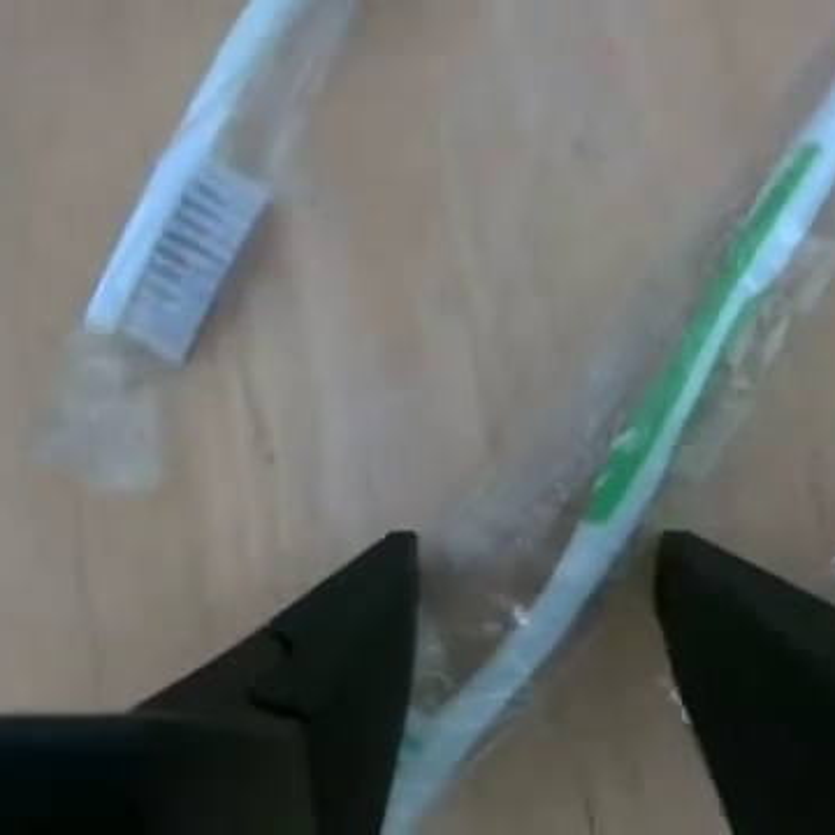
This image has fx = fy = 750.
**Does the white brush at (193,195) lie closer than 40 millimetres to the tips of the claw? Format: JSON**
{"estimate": false}

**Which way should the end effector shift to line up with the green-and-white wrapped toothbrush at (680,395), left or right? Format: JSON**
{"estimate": "right"}

